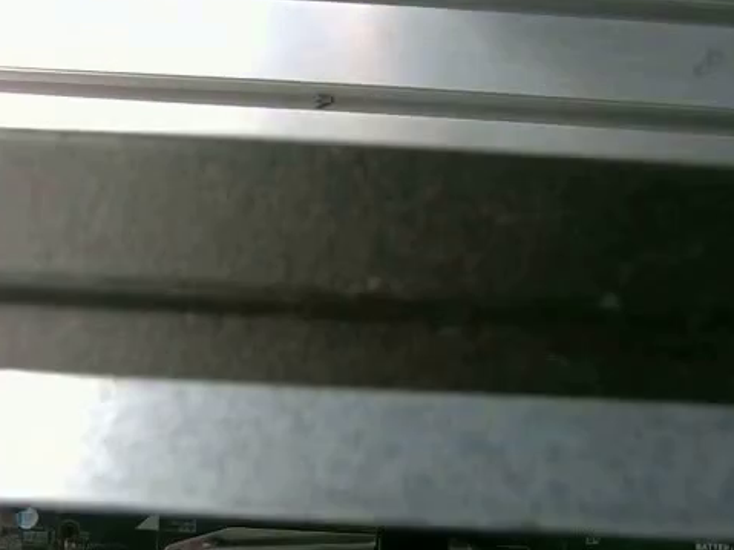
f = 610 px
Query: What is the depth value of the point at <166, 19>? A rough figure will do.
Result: Around 22 cm
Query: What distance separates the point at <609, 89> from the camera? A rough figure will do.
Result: Around 22 cm
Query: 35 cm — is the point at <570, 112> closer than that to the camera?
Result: Yes
